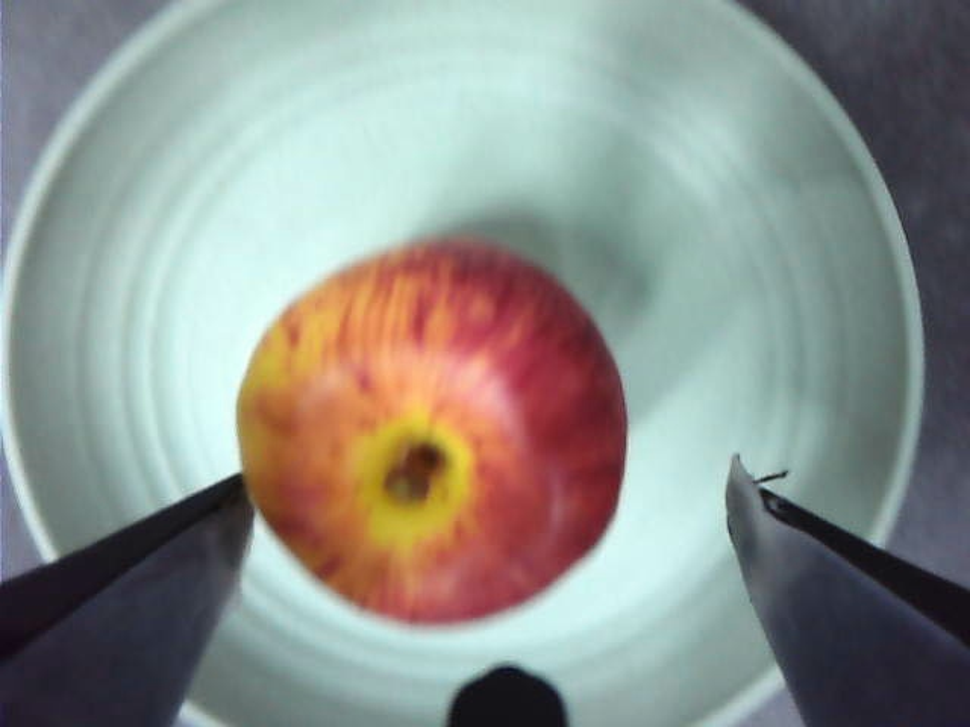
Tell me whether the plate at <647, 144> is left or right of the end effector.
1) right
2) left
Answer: 1)
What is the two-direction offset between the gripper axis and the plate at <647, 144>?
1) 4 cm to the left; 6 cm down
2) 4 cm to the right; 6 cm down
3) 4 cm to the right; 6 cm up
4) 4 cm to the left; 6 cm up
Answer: 3)
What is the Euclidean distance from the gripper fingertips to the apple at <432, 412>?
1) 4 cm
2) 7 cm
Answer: 1)
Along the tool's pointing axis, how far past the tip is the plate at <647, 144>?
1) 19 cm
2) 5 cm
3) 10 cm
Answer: 2)
